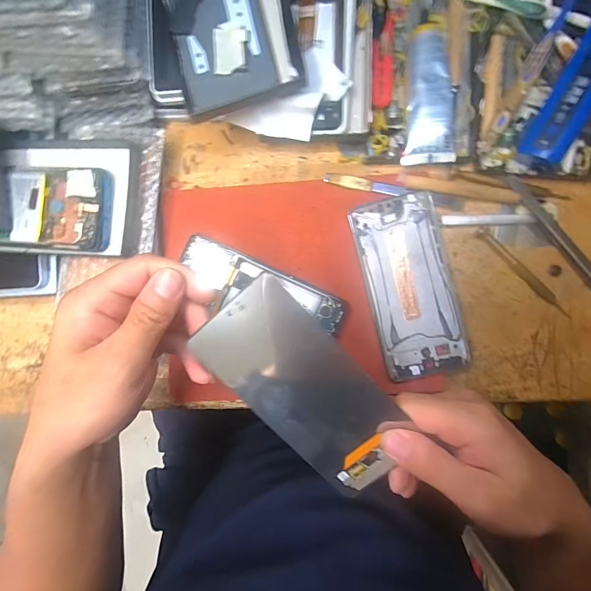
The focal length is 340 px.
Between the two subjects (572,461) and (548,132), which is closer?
(548,132)

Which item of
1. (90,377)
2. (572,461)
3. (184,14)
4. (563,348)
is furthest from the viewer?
(572,461)

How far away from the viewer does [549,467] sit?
210 millimetres

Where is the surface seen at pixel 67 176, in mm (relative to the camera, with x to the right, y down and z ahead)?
(-202, -105, 300)

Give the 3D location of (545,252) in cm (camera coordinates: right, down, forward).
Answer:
(22.7, -3.9, 30.9)

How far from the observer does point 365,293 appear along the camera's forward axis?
0.312 metres

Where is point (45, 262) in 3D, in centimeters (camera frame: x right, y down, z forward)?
(-24.5, -3.3, 33.4)

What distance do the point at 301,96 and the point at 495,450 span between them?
0.288m

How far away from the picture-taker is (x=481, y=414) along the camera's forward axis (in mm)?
208

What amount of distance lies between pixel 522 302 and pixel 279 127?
26.8cm

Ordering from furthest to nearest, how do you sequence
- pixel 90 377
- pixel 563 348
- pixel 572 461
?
pixel 572 461 > pixel 563 348 > pixel 90 377

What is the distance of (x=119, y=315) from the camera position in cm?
19.9

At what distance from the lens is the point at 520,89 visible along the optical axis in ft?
0.945

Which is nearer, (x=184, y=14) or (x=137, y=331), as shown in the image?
(x=137, y=331)

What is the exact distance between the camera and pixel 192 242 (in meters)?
0.322

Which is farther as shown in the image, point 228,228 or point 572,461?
point 572,461

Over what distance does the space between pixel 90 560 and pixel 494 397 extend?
0.352 metres

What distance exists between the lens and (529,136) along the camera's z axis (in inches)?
11.20

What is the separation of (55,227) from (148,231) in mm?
79

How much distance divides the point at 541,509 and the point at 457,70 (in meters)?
0.343

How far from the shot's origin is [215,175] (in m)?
0.335

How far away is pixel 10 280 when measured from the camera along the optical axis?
33.9 cm

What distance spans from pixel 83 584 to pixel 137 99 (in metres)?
0.397
